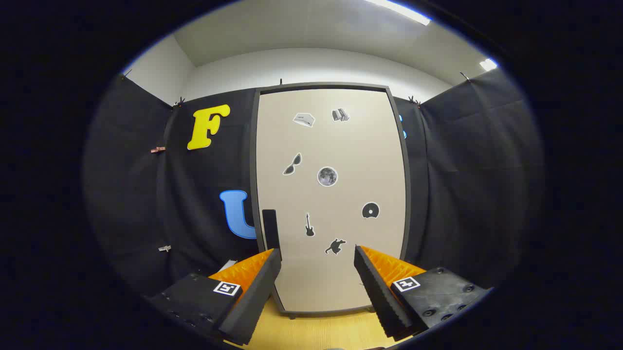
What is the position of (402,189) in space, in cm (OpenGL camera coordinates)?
(20.8, -2.3, -34.1)

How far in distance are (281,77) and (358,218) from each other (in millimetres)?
1129

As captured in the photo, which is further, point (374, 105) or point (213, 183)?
point (213, 183)

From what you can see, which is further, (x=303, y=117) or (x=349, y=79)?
(x=349, y=79)

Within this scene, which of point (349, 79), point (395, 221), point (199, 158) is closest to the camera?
point (395, 221)

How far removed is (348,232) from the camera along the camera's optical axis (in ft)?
1.118

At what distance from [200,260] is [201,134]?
96.1 cm

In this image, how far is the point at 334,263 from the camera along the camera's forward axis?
0.341 metres

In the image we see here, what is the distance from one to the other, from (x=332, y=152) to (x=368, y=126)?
0.119 meters

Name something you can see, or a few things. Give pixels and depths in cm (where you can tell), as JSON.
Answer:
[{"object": "wooden counter", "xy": [316, 333]}, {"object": "pale cabinet door", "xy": [340, 146], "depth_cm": 34.6}, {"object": "dark handle", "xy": [270, 227], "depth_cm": 34.3}]

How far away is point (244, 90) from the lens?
2.568ft

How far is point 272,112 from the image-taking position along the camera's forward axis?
352 millimetres

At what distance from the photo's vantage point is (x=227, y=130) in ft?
2.533

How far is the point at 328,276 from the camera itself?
34.1 centimetres

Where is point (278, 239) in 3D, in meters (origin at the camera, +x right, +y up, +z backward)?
(-0.085, -0.156, -0.342)

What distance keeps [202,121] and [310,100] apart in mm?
822

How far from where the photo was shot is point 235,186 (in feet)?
2.563

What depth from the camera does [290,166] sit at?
1.137 feet
